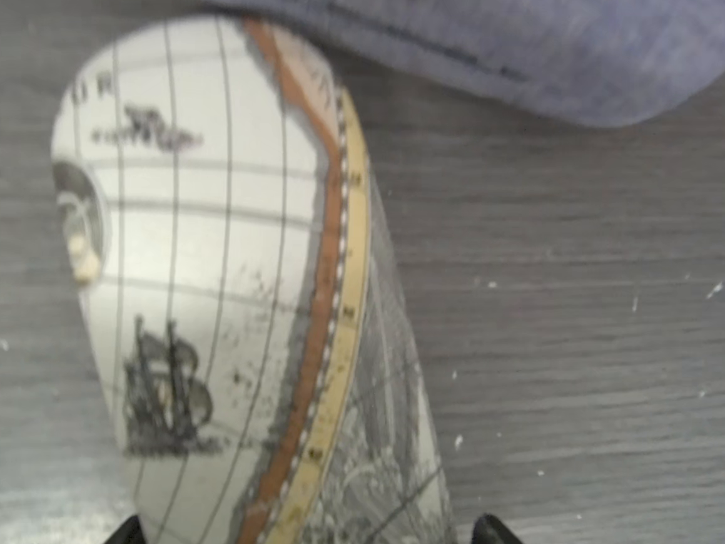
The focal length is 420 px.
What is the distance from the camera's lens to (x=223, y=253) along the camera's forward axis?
63 millimetres

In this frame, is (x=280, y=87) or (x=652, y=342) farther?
(x=652, y=342)

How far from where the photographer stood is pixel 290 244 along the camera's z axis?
0.216 feet

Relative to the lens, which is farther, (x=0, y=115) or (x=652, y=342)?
(x=652, y=342)

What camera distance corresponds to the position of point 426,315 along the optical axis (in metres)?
0.114

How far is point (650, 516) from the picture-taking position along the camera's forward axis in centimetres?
12.9

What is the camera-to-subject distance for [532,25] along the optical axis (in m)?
0.089

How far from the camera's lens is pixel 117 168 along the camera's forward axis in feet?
0.204

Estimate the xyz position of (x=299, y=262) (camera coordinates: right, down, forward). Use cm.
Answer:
(-1.0, -0.1, 6.6)

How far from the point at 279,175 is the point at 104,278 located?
0.031m

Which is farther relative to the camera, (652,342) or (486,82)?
(652,342)

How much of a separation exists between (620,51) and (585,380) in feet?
0.253

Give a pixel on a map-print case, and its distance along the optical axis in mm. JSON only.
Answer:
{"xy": [209, 281], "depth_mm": 62}

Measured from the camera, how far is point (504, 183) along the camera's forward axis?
11.8 cm

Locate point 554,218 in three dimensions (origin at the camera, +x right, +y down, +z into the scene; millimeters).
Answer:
(51, -13, 121)

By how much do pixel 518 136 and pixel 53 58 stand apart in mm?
116

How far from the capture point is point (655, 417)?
12.9 cm

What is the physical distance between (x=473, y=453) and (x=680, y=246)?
80mm
